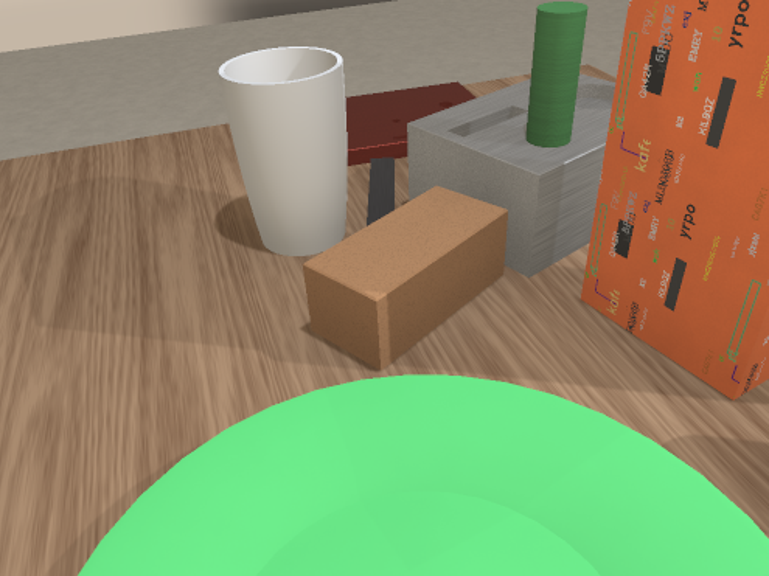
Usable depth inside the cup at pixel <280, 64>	0.089 meters
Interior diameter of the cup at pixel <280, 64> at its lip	0.054 meters
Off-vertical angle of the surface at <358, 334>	0°
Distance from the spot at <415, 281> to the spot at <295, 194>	0.092 meters
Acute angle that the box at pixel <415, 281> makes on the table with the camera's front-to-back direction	44°
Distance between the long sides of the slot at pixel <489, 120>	0.012 meters
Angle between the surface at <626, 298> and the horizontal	90°
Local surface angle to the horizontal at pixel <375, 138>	2°
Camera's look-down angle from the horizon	35°
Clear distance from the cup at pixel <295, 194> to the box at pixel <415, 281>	0.041 meters
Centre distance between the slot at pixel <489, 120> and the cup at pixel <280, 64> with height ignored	0.104 meters
